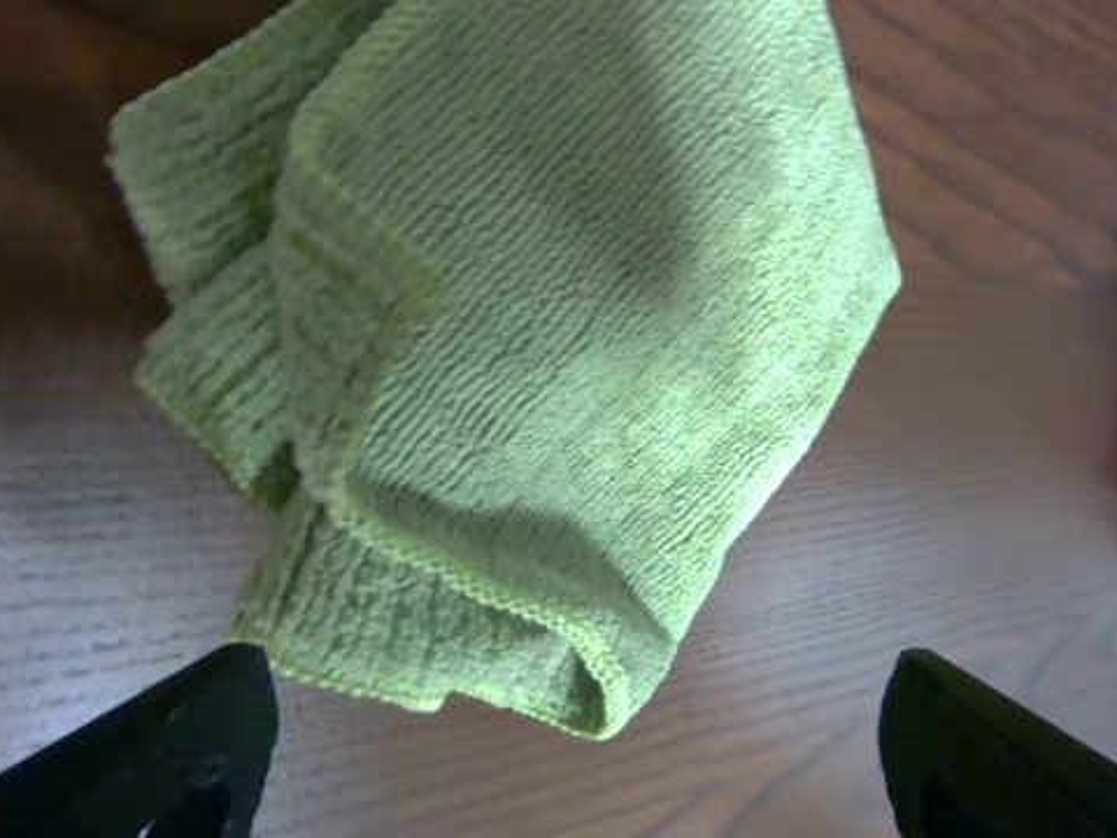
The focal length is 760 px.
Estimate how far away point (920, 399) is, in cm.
26.0
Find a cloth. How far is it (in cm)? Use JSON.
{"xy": [506, 210], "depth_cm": 11.3}
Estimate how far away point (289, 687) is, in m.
0.16
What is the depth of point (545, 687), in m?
0.16
